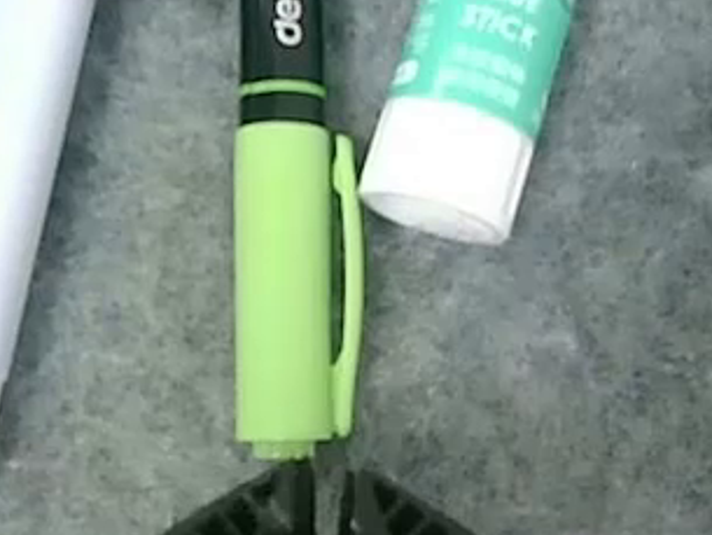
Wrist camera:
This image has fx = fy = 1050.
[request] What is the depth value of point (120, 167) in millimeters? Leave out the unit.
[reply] 138
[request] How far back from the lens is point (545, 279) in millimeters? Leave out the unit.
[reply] 141
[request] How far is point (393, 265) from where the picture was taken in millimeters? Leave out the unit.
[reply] 139
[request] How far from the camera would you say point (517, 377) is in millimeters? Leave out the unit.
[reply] 139
